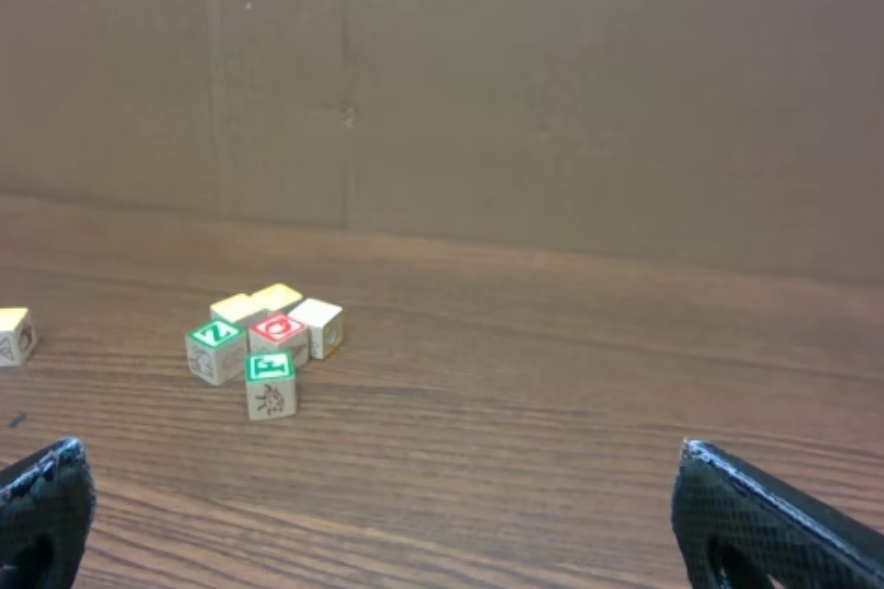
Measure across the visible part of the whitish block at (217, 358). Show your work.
Real size ≈ 4.4 cm
Opposite edges: (217, 320), (217, 385)
Size in the image = 385 - 320 = 65 px
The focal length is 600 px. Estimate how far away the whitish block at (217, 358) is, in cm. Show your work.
Distance = focal length · real size / size in the image = 600 · 4.4 / 65 = 40.6 cm
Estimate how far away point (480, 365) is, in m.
0.439
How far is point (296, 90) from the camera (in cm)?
60.3
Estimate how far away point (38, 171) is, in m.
0.716
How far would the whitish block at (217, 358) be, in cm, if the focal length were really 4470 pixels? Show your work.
Distance = focal length · real size / size in the image = 4470 · 4.4 / 65 = 302.6 cm
